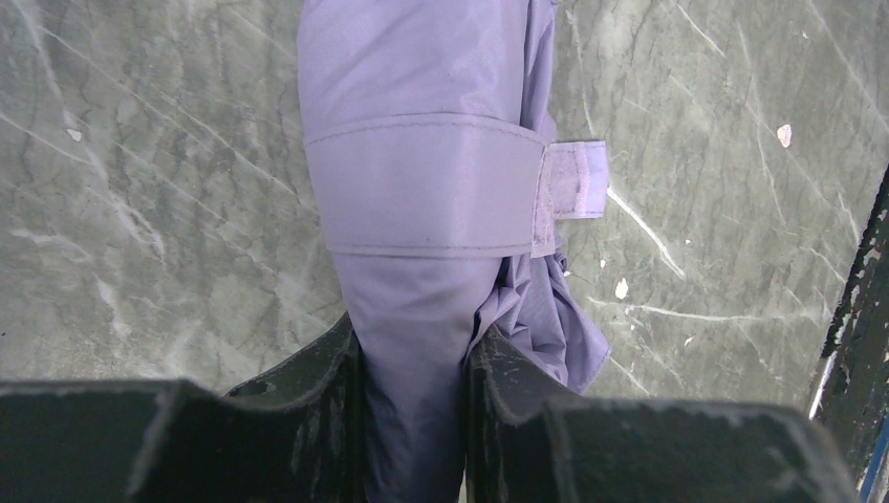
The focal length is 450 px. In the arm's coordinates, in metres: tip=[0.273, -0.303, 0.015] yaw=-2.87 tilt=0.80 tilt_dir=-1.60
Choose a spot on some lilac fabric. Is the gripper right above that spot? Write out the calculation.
Lilac fabric: at (427, 72)
Where the gripper would land: (415, 298)
Offset right in the picture: about -0.012 m (measured in the arm's xy plane; from this camera angle, the point appears right of the landing spot)
Offset up in the picture: about 0.061 m
Picture right, in the arm's axes = (cos(yaw), sin(yaw)) = (cos(-2.87), sin(-2.87)) = (-0.963, -0.268)
Picture up, in the arm's axes = (-sin(yaw), cos(yaw)) = (0.268, -0.963)
Move = offset right * picture right + offset up * picture up = -0.012 * (-0.963, -0.268) + 0.061 * (0.268, -0.963) = (0.028, -0.056) m
New position = tip + move = (0.273, -0.303) + (0.028, -0.056) = (0.301, -0.359) m
Distance to move = sqrt(0.028^2 + (-0.056)^2) = 0.063 m
Lined up (within 0.02 m)? 0.063 >= 0.02, so no
